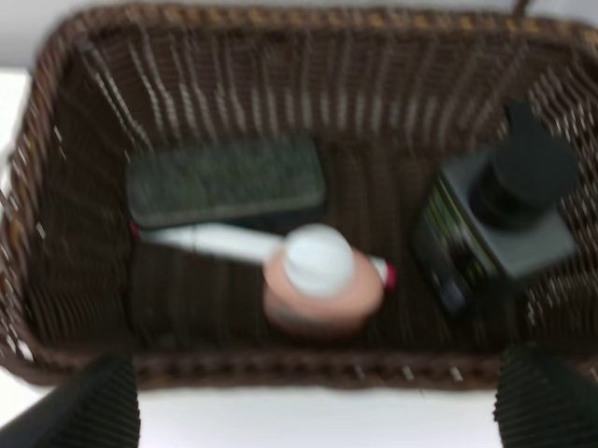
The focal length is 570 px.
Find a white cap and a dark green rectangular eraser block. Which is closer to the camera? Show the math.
White cap: at (320, 281), depth ~ 31.2 cm
Dark green rectangular eraser block: at (225, 180), depth ~ 37.1 cm
Comparison: 31.2 < 37.1
Closer to the camera: white cap
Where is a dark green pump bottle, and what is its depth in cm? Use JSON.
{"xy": [495, 219], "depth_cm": 26.5}
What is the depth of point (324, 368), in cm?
26.0
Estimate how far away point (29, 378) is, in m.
0.252
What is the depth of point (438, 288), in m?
0.349
